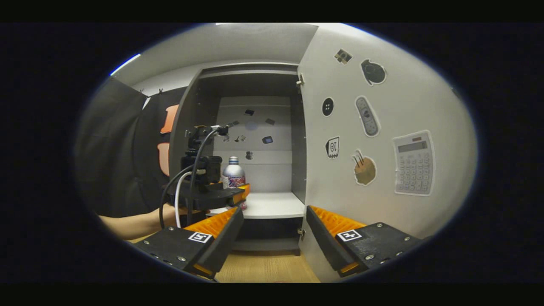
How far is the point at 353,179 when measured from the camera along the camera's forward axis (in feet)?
0.54

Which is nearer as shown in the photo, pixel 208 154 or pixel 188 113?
pixel 188 113

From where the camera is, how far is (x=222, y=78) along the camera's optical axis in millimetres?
359

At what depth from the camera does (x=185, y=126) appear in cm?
31.3

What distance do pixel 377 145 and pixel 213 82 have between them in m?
0.58

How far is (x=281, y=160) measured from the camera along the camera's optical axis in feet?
2.14

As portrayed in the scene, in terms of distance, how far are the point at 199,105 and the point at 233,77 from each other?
0.18 meters

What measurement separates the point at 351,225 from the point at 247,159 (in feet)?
1.95

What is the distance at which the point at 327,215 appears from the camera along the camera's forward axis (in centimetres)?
11.5

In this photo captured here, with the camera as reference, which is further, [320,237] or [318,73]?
[318,73]

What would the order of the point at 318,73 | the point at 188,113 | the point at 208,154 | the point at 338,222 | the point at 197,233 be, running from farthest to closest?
the point at 208,154, the point at 188,113, the point at 318,73, the point at 338,222, the point at 197,233

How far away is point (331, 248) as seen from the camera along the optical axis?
0.06 metres

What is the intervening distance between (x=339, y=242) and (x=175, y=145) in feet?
1.31

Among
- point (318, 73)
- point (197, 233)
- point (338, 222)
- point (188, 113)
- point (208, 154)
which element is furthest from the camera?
point (208, 154)

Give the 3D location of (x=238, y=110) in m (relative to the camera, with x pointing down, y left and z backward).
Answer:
(-0.321, 0.180, -0.617)

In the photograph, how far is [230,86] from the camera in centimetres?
44.8

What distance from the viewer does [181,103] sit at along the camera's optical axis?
0.26 metres

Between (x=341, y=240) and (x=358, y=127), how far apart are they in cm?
16.9

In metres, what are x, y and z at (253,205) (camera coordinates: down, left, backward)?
(0.173, 0.066, -0.434)

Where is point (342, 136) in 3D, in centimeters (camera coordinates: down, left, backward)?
(-5.3, -12.0, -19.2)

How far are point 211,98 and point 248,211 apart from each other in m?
0.56

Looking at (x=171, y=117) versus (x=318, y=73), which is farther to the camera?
(x=171, y=117)

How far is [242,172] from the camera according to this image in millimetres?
376
